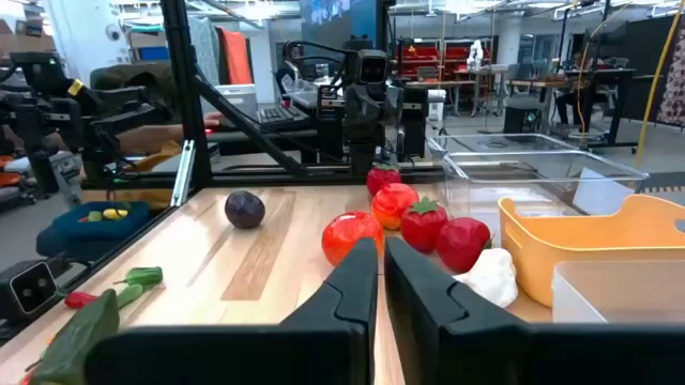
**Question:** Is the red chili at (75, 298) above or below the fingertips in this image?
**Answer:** In the image, the red chili at (75, 298) is below the fingertips.

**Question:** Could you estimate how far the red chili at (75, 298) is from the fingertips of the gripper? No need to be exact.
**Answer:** The distance from the fingertips to the red chili at (75, 298) is 17 in.

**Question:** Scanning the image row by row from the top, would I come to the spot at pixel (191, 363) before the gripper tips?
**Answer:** No.

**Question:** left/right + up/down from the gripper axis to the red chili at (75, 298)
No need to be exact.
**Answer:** To line the gripper up with the red chili at (75, 298) in its own frame, it should move 12 in to the left and 7 in down.

